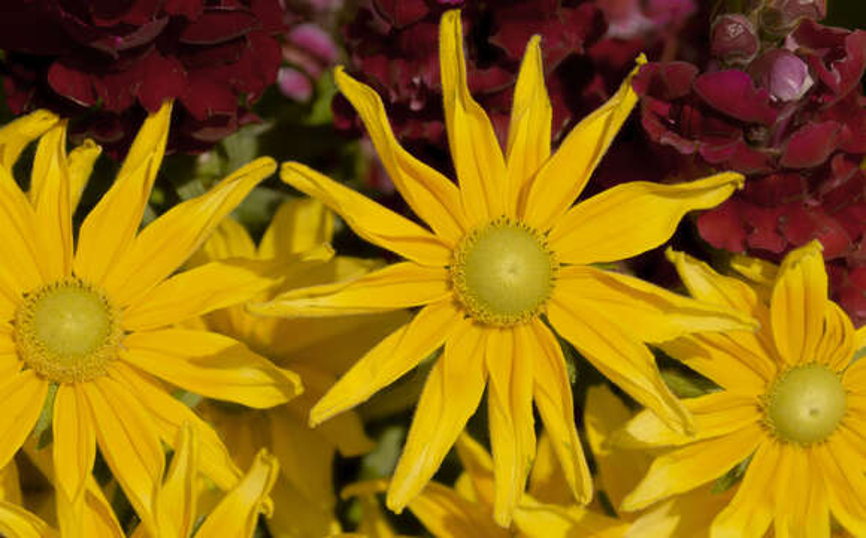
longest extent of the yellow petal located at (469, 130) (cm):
4.0
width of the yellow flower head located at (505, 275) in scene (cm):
9.4
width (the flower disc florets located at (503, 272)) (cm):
2.0
